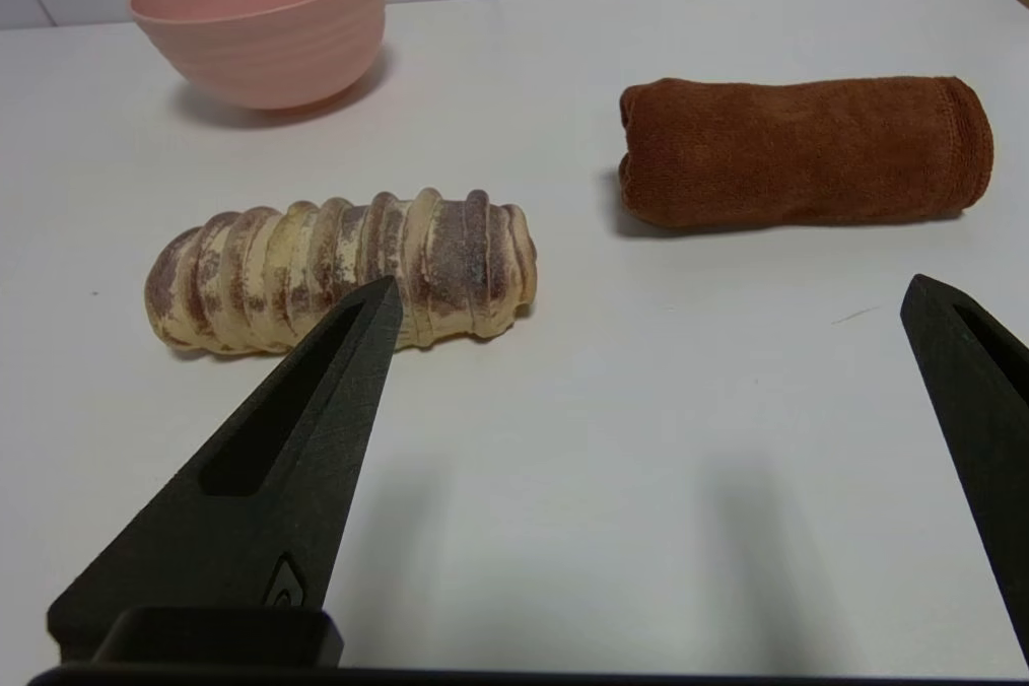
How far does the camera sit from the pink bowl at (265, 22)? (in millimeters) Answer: 352 mm
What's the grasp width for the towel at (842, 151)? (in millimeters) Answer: 61 mm
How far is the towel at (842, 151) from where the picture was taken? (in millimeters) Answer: 271 mm
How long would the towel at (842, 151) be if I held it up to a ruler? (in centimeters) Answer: 15.2 cm
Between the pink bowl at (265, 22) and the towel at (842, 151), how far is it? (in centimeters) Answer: 30.5 cm
